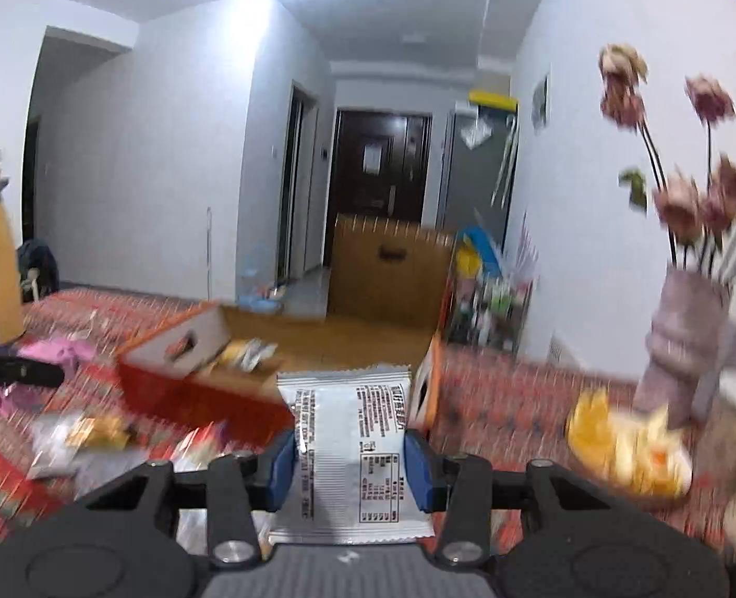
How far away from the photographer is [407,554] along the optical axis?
51mm

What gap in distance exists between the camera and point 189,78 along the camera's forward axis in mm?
2532

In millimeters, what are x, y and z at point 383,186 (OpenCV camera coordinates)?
(199, -1394, 4669)

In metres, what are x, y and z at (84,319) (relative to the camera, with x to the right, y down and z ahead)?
(-0.539, 0.023, 0.599)

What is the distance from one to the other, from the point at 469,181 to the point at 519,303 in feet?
4.30

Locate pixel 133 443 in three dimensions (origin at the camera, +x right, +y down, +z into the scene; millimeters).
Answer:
(-219, 129, 297)

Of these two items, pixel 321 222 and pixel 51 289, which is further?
pixel 321 222

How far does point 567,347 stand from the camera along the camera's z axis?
1.26 metres

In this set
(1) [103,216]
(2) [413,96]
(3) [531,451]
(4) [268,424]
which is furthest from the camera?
(2) [413,96]

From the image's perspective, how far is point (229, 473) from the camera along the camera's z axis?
79mm

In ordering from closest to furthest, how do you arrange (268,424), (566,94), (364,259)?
(268,424) < (364,259) < (566,94)

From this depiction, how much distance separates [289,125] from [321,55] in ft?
3.89

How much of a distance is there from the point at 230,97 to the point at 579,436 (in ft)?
9.93

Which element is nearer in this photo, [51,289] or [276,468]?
[276,468]

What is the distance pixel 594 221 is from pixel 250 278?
2.62 m

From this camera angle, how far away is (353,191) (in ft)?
15.55

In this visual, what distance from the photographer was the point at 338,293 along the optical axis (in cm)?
126.7

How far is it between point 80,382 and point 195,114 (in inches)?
113.34

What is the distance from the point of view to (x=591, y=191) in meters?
1.22

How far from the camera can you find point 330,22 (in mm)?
2995

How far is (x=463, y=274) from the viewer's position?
2597mm

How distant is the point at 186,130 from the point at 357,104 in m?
2.45

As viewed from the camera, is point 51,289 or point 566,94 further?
point 51,289
